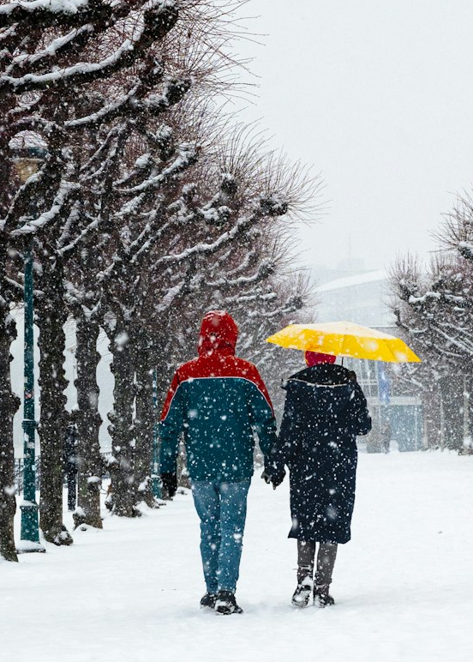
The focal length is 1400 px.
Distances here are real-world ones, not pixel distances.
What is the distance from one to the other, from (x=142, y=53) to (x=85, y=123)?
246 centimetres

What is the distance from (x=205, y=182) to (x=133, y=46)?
54.2 feet

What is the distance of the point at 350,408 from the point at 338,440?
25 centimetres

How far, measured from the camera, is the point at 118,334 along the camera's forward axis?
78.9ft

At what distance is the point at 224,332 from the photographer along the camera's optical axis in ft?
31.9

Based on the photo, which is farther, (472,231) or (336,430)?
(472,231)

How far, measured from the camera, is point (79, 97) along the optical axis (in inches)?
660

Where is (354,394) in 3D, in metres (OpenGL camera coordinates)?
(0.85, -0.45, -10.07)

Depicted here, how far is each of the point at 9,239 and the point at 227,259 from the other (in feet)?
52.0

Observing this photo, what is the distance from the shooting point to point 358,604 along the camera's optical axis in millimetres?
9983

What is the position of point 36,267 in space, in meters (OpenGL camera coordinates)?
(-2.58, 0.83, -18.15)

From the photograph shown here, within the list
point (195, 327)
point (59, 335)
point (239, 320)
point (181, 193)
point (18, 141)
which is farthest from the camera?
point (239, 320)

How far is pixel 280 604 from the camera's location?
10.2 m

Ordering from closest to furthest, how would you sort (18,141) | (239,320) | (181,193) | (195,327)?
(18,141) → (181,193) → (195,327) → (239,320)

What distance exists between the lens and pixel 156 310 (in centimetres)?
2480

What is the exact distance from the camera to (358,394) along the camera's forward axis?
10.1 metres

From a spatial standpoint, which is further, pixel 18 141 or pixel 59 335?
pixel 59 335

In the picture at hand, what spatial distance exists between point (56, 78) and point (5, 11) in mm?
1105

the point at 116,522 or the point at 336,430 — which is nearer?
the point at 336,430

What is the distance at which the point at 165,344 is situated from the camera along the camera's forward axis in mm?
31291

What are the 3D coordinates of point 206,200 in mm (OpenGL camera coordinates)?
(-604, 2591, -27741)

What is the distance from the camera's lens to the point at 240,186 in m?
27.1

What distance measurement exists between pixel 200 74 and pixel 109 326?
7512 mm
